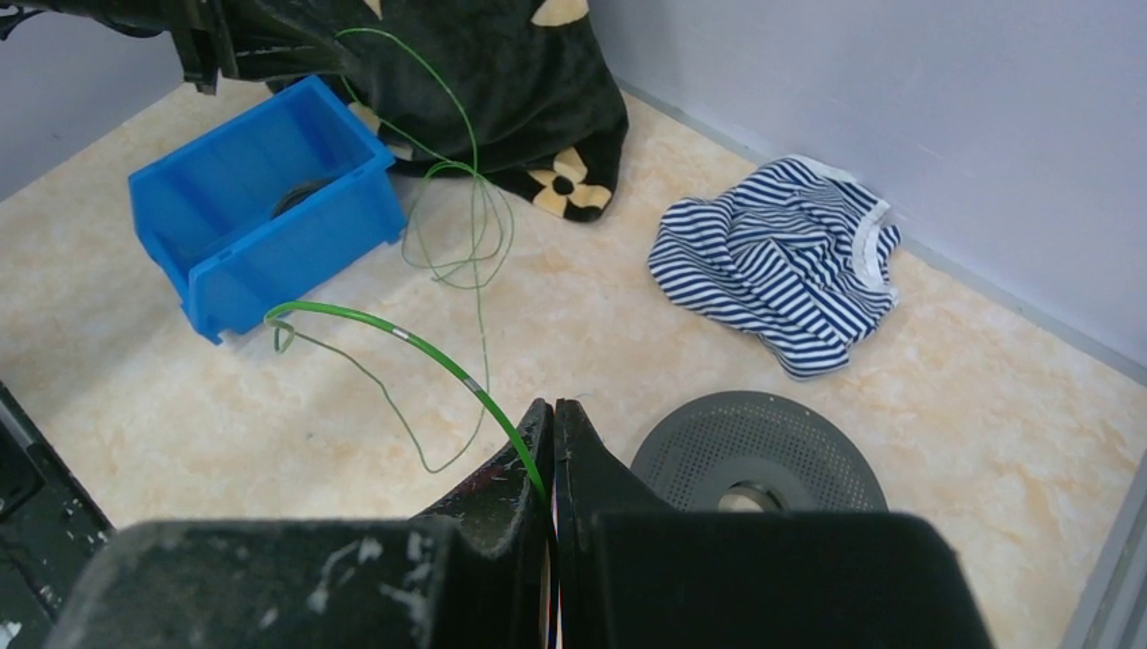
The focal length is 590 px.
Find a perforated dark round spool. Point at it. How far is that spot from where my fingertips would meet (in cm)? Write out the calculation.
Where the fingertips would meet: pixel (558, 409), depth: about 14.9 cm
Perforated dark round spool: pixel (739, 438), depth: about 46.4 cm
Ahead = object depth - fingertip depth = 46.4 - 14.9 = 31.5 cm
Right of the fingertips: about 13.5 cm
Down from the fingertips: about 6.7 cm
Straight-line distance = sqrt(ahead^2 + right^2 + down^2) = sqrt(31.5^2 + 13.5^2 + 6.7^2) = 34.9 cm
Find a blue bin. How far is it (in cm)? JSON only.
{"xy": [245, 257], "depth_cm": 51.9}
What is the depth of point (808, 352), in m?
0.533
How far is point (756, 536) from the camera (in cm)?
3.3
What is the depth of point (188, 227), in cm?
61.0
